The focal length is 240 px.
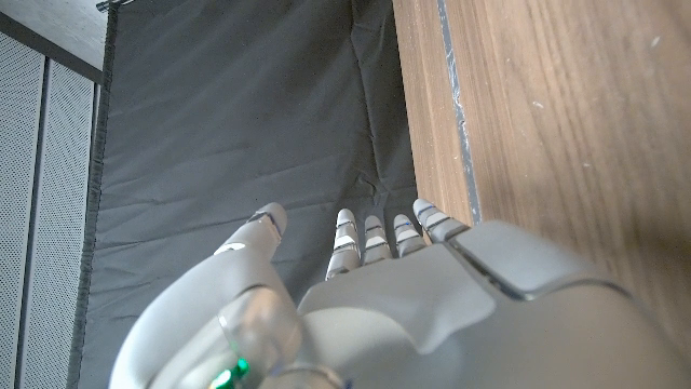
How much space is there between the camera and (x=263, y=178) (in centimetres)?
56.4

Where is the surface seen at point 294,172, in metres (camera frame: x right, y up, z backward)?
(-0.106, 0.061, -0.552)

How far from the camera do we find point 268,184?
1.835 ft

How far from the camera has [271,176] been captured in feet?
1.841

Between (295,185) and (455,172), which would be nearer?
(455,172)

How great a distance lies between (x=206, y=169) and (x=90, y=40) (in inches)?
43.91

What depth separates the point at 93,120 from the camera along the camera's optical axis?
3.973 feet

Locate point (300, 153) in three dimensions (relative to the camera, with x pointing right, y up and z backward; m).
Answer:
(-0.092, 0.100, -0.558)

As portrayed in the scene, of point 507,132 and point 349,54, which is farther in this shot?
point 349,54

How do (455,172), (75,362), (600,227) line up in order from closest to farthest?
(600,227), (455,172), (75,362)

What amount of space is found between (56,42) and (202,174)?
123.0 cm

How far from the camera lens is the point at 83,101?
1182 millimetres

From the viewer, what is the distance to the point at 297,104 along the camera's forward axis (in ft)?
1.914

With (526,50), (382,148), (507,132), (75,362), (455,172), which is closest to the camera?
(526,50)

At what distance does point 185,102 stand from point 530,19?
29.73 inches

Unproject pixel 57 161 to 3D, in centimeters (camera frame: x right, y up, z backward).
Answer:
(-128.1, 16.4, -109.0)

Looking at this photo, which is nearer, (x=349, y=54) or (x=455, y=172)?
(x=455, y=172)

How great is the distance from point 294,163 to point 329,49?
0.920 feet

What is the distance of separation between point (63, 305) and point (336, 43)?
1528mm

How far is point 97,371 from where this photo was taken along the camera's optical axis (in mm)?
560

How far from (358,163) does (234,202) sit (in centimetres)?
30.3

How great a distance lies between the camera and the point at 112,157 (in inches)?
26.23

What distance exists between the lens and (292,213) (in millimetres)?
535
